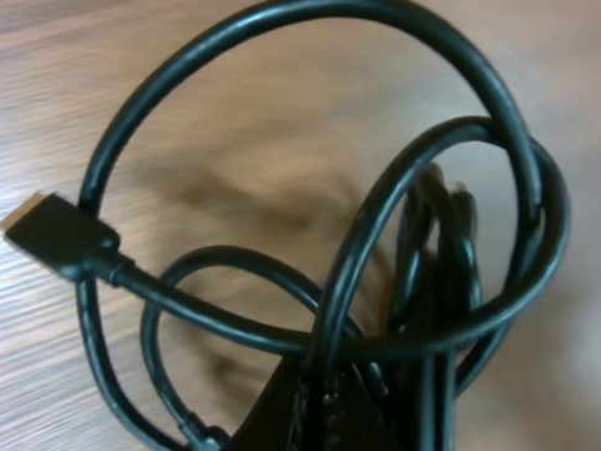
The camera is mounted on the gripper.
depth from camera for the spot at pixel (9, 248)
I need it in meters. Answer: Roughly 0.144 meters.
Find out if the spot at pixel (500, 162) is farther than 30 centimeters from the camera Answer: nope
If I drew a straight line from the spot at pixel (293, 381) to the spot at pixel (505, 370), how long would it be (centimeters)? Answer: Straight line: 18.2 centimeters.
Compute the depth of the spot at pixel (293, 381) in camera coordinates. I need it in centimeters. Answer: The depth is 7.6 centimeters.
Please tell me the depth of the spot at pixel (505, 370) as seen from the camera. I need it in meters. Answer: 0.212 meters or so.
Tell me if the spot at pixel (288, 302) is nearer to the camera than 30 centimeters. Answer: yep
